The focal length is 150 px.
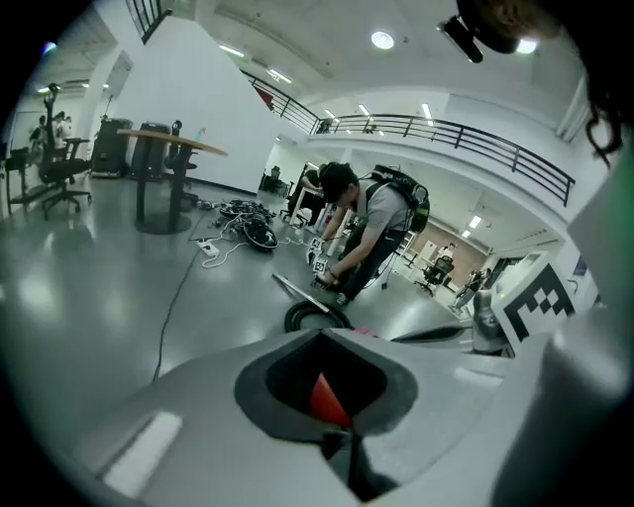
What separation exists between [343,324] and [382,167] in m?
0.970

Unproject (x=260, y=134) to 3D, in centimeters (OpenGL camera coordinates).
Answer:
(-136.1, 280.3, -278.8)

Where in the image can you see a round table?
[168,141]

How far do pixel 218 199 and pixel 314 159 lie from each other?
5264 mm

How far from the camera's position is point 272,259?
4.210 ft

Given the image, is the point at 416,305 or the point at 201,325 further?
the point at 416,305

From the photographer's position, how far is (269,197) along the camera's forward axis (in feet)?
14.160

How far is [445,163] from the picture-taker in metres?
2.005

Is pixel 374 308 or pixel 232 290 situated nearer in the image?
pixel 232 290

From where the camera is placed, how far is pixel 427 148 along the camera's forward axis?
2117 millimetres

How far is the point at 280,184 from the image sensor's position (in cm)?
537.9

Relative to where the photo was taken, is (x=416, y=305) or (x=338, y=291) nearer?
(x=338, y=291)

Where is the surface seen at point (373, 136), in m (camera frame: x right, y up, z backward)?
(1.294, 2.779, -2.845)

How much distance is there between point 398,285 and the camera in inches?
77.56

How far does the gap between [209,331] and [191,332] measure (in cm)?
7.8

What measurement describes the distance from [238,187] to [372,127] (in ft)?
13.051

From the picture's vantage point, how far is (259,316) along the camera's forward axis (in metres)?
0.726

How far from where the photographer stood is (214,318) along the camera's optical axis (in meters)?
0.591
